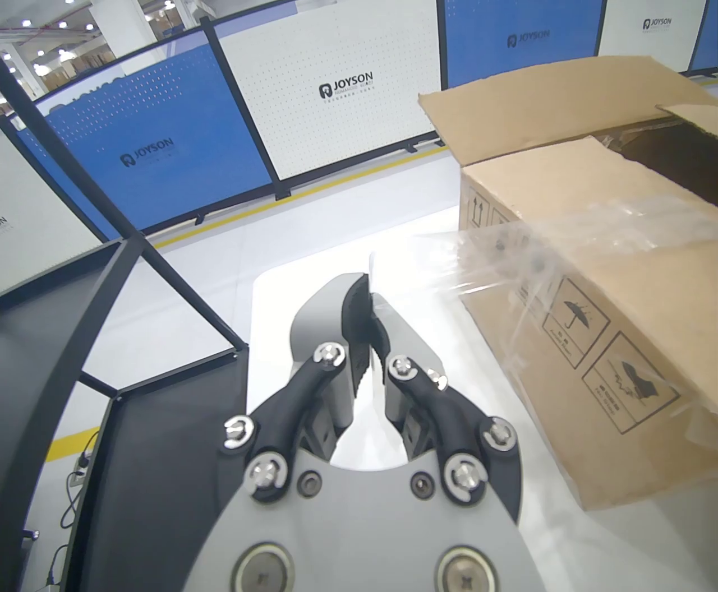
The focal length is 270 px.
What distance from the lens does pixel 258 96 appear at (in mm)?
1818

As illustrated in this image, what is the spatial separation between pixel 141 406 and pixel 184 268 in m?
1.466

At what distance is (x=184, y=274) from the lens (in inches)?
69.73

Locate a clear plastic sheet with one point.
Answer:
(562, 241)

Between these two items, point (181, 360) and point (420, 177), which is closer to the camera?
point (181, 360)

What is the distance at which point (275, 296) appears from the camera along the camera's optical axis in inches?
16.22

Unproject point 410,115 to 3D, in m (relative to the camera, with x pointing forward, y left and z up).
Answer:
(2.115, -0.364, 1.458)

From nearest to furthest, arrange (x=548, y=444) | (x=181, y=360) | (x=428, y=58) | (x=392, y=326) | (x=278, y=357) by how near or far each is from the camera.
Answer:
(x=392, y=326) → (x=548, y=444) → (x=278, y=357) → (x=181, y=360) → (x=428, y=58)

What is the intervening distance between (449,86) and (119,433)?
2.730 m

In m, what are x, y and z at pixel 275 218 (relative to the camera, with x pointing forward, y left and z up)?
(2.037, 0.690, 0.597)

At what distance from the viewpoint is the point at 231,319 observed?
4.506 feet

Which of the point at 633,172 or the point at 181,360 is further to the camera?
the point at 181,360

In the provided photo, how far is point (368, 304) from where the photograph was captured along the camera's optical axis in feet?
0.397

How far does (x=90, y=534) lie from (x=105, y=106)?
2439 mm

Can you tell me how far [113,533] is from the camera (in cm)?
44.9

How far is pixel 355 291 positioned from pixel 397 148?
2.501 m

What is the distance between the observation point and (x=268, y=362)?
33.0cm

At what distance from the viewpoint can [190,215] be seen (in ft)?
7.340
